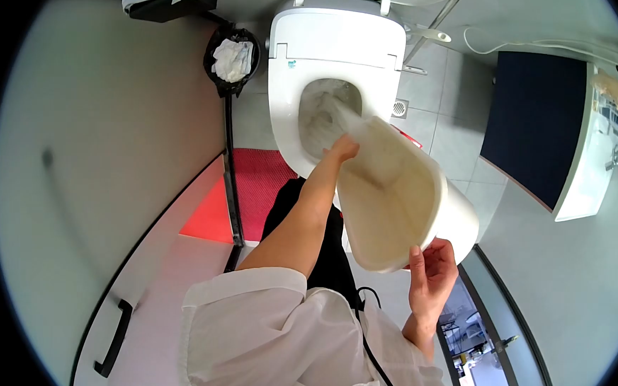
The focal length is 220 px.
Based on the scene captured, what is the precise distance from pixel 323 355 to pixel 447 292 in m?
0.173

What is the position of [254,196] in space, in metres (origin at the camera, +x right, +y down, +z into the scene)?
(-0.329, 0.025, 1.306)

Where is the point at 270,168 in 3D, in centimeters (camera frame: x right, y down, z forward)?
(-21.6, -13.8, 121.6)

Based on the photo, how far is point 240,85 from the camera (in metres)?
0.715

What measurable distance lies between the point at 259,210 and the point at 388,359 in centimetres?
121.9

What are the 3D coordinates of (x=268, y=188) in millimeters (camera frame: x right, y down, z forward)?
(-242, -28, 1289)

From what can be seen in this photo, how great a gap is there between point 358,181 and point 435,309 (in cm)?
43.5

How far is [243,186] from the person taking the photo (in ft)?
4.142

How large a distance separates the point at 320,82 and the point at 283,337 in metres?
0.734

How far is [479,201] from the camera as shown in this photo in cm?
126.7

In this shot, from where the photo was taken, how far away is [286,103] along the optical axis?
25.38 inches

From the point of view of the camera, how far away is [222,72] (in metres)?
0.728

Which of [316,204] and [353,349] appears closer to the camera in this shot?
[353,349]

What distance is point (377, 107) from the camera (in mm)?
648

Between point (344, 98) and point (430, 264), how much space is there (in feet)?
2.103

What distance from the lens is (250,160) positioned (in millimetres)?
1180

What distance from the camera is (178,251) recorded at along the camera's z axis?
2.321 feet

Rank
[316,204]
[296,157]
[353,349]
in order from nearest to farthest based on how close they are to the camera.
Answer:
1. [353,349]
2. [316,204]
3. [296,157]

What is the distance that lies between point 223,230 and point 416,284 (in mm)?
1302

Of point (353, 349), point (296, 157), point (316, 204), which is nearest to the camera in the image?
point (353, 349)

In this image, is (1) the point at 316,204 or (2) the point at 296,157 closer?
(1) the point at 316,204

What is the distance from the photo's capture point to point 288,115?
0.668 meters
